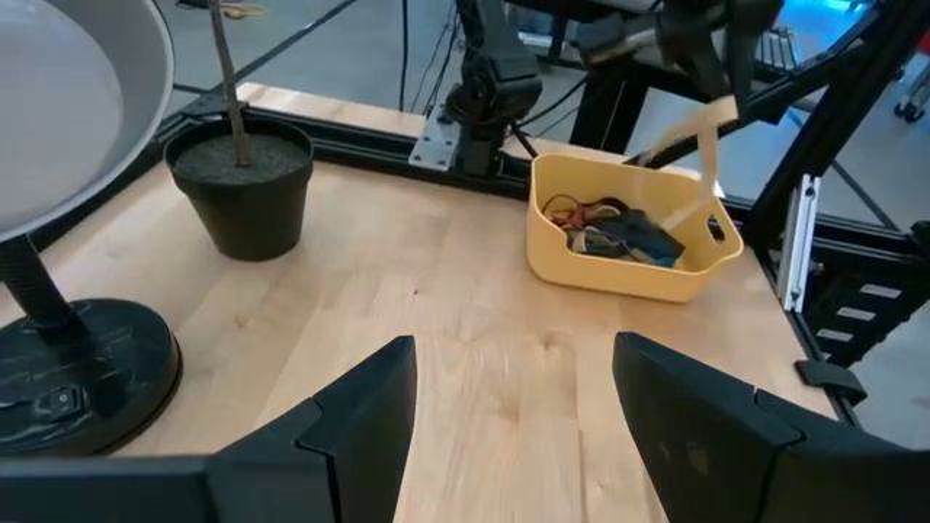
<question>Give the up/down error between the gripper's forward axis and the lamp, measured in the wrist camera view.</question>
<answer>Down: 0.109 metres</answer>
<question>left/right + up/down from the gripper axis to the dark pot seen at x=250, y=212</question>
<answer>Left: 0.197 metres / down: 0.038 metres</answer>
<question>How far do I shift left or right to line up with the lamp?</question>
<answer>Left: 0.273 metres</answer>
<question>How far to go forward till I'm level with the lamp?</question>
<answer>Approx. 0.185 metres</answer>
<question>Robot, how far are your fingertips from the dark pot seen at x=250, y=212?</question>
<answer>Approx. 0.355 metres</answer>
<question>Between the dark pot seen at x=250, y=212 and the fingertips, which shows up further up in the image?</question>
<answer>The dark pot seen at x=250, y=212</answer>
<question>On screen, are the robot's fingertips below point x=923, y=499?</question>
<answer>No</answer>
